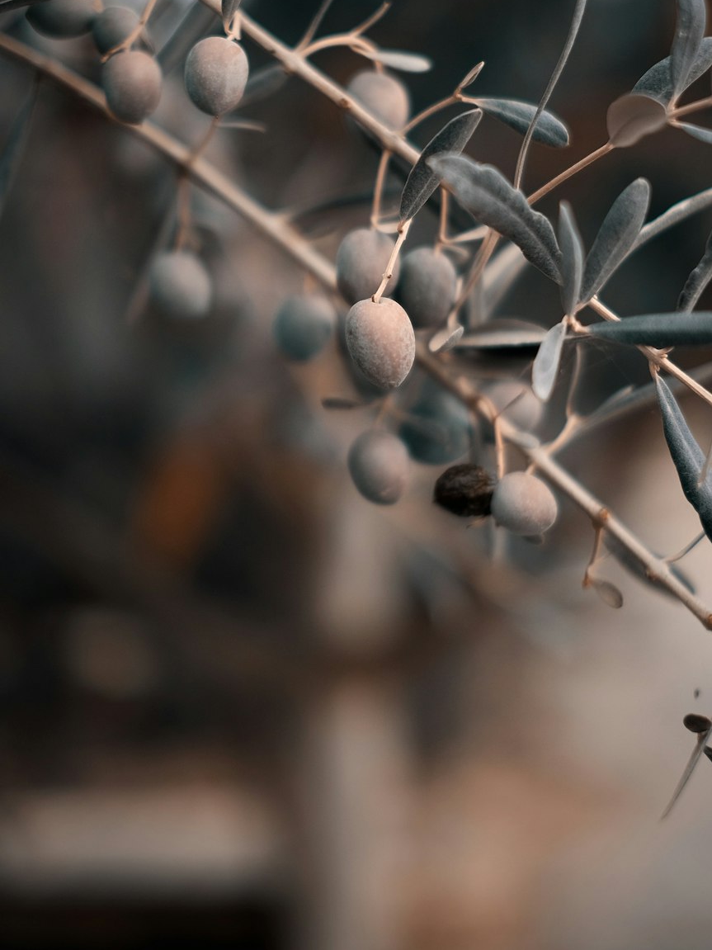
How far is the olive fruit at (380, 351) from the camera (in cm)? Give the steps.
Edges: (382, 297), (382, 392)
True span: about 2.1 cm
Apparent span = 392 - 297 = 95 px
Focal length: about 3060 px
Depth = focal length * true span / apparent span = 3060 * 2.1 / 95 = 67.6 cm
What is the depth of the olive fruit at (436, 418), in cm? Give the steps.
Edges: (457, 399), (418, 462)
True span: about 1.9 cm
Apparent span = sqrt((457 - 418)^2 + (462 - 399)^2) = 74 px
Depth = focal length * true span / apparent span = 3060 * 1.9 / 74 = 78.6 cm
